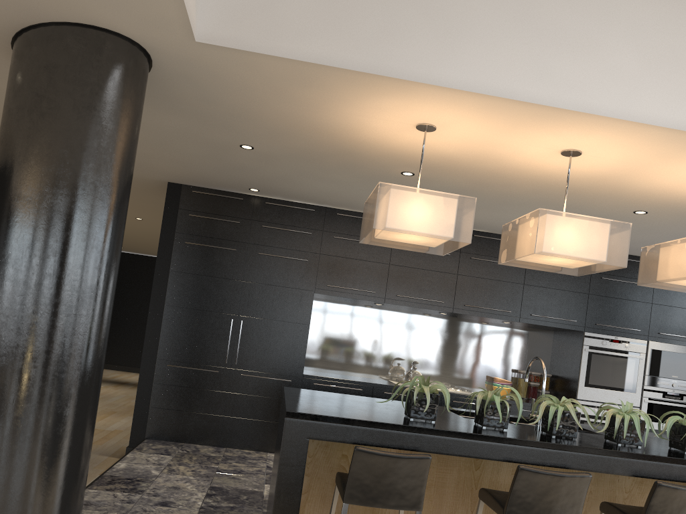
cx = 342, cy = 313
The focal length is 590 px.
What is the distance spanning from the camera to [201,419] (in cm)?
576

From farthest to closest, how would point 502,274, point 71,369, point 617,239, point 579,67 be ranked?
point 502,274 > point 617,239 > point 579,67 > point 71,369

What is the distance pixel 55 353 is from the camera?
108 inches

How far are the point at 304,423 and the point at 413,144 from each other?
200cm

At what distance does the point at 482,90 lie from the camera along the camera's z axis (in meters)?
2.94

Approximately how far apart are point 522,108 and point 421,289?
3109mm

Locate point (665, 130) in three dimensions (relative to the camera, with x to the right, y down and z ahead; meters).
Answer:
(1.67, -0.95, 3.07)

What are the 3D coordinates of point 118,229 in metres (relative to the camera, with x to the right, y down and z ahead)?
(-1.12, -0.42, 2.95)

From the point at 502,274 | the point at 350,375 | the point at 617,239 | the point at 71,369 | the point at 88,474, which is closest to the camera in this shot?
the point at 71,369

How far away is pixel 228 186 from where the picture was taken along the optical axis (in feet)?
18.6

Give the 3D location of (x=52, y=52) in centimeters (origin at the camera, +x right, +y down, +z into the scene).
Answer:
(-137, -123, 279)

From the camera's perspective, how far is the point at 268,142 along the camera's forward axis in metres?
4.17

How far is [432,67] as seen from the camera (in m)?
2.91

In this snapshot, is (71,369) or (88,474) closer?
(71,369)

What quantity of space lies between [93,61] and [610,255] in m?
2.84

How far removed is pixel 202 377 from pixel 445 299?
256cm

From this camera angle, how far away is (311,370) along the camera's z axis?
658cm

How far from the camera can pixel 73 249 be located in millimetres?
2756

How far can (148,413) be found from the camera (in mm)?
5726

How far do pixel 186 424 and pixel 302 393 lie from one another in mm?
2528

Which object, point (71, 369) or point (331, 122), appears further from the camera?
point (331, 122)

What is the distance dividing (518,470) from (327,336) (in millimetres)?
3984
